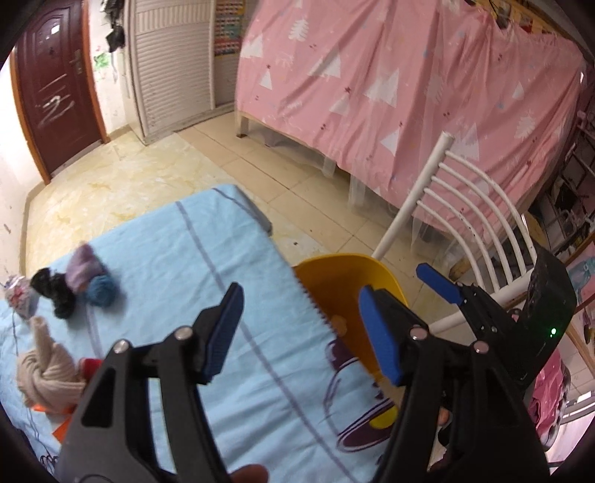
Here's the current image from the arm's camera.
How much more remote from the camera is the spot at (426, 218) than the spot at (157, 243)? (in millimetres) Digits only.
858
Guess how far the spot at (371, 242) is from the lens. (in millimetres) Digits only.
1283
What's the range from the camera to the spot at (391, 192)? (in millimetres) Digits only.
1171
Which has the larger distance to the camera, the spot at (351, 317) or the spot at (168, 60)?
spot at (168, 60)
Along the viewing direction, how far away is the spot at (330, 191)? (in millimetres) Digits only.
1495
